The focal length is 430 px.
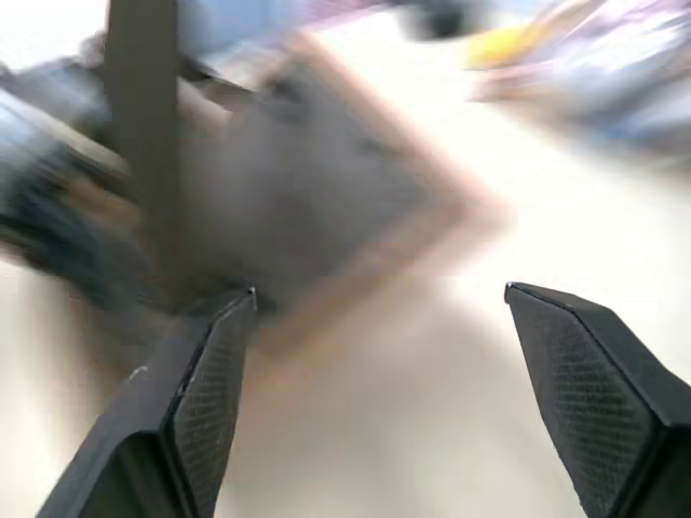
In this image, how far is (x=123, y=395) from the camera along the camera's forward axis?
0.062 m

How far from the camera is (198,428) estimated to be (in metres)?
0.065

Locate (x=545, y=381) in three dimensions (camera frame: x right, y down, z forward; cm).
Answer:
(4.2, 2.5, 8.6)

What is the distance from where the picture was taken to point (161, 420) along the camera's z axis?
56 mm

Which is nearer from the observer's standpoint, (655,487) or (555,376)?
(655,487)

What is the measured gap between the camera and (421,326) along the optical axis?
0.230 metres

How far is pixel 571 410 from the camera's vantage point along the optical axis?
7.5 centimetres

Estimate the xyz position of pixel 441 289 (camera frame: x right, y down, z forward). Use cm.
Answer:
(5.8, 1.8, 24.4)

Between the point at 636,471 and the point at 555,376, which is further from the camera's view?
the point at 555,376

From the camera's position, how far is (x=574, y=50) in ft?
1.032

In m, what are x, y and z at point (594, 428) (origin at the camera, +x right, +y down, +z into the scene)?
(0.041, 0.028, 0.068)

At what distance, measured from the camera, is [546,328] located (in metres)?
0.085

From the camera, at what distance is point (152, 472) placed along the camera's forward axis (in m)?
0.058

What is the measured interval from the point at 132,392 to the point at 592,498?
0.074m

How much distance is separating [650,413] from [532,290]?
0.128 feet

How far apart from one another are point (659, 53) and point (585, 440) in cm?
32.8

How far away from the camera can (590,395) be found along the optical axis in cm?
6.9

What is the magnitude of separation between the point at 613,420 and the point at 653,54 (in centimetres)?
33.0
